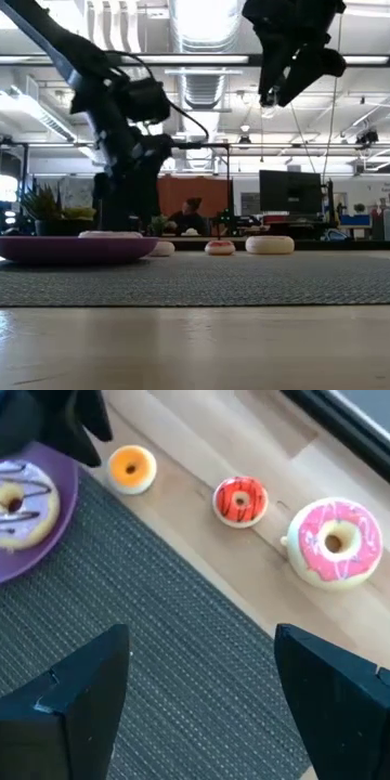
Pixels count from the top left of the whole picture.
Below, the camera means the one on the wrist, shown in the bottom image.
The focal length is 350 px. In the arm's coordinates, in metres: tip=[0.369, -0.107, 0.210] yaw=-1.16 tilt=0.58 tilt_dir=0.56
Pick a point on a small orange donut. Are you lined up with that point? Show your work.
Small orange donut: at (131, 469)
Where the gripper would land: (211, 655)
Error right in the picture: about -0.075 m
Error up in the picture: about 0.179 m
Picture right, in the arm's axes = (cos(yaw), sin(yaw)) = (cos(-1.16), sin(-1.16)) = (0.399, -0.917)
Picture up, in the arm's axes = (-sin(yaw), cos(yaw)) = (0.917, 0.399)
Move = error right * picture right + error up * picture up = -0.075 * (0.399, -0.917) + 0.179 * (0.917, 0.399) = (0.134, 0.140) m
New position = tip + move = (0.369, -0.107) + (0.134, 0.140) = (0.503, 0.033) m
Length of the move = sqrt(0.134^2 + 0.140^2) = 0.194 m
Lined up (within 0.02 m)? 0.194 >= 0.02, so no
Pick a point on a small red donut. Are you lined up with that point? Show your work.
Small red donut: at (241, 500)
Where the gripper would land: (211, 655)
Error right in the picture: about 0.030 m
Error up in the picture: about 0.145 m
Picture right, in the arm's axes = (cos(yaw), sin(yaw)) = (cos(-1.16), sin(-1.16)) = (0.399, -0.917)
Picture up, in the arm's axes = (-sin(yaw), cos(yaw)) = (0.917, 0.399)
Move = error right * picture right + error up * picture up = 0.030 * (0.399, -0.917) + 0.145 * (0.917, 0.399) = (0.145, 0.030) m
New position = tip + move = (0.369, -0.107) + (0.145, 0.030) = (0.514, -0.077) m
Length of the move = sqrt(0.145^2 + 0.030^2) = 0.148 m
Lined up (within 0.02 m)? 0.148 >= 0.02, so no
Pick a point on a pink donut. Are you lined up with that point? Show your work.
Pink donut: at (333, 542)
Where the gripper would land: (211, 655)
Error right in the picture: about 0.112 m
Error up in the picture: about 0.100 m
Picture right, in the arm's axes = (cos(yaw), sin(yaw)) = (cos(-1.16), sin(-1.16)) = (0.399, -0.917)
Picture up, in the arm's axes = (-sin(yaw), cos(yaw)) = (0.917, 0.399)
Move = error right * picture right + error up * picture up = 0.112 * (0.399, -0.917) + 0.100 * (0.917, 0.399) = (0.136, -0.063) m
New position = tip + move = (0.369, -0.107) + (0.136, -0.063) = (0.505, -0.170) m
Length of the move = sqrt(0.136^2 + (-0.063)^2) = 0.150 m
Lined up (within 0.02 m)? 0.150 >= 0.02, so no
